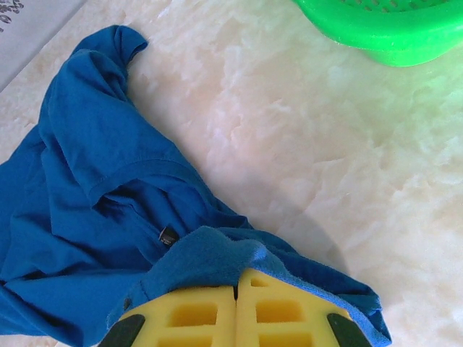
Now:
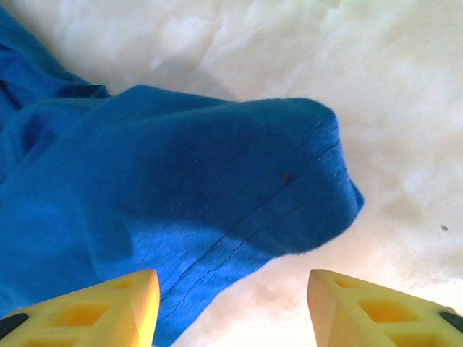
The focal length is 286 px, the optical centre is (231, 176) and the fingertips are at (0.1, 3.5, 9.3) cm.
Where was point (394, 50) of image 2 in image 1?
[440, 224]
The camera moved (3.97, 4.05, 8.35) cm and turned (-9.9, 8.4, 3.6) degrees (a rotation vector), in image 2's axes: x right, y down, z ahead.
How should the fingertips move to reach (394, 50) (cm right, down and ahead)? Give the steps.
Same point in image 1: (440, 224)
Lens distortion: small
Without the rotation = (440, 224) rotated by (9.9, -8.4, -3.6) degrees = (381, 161)
Disparity in y = 161 − 50 = 111 px
Pixels from centre = 161 − 176 = -15 px
Depth = (focal length × move down − pixels from centre × move ahead) / disparity = (286 × 4.05 − (-15) × 8.35) / 111 = (1158.3 − (-125.25)) / 111 = 1283.55 / 111 = 11.6 cm
Right of the camera ≈ 6.8 cm
Down from the camera ≈ -5.2 cm
From the fingertips = (right, down, depth) − fingertips = (6.8, -5.2, 11.6) − (0.1, 3.5, 9.3) = (6.7, -8.7, 2.3) cm
Would the fingertips close on that exact spot? no
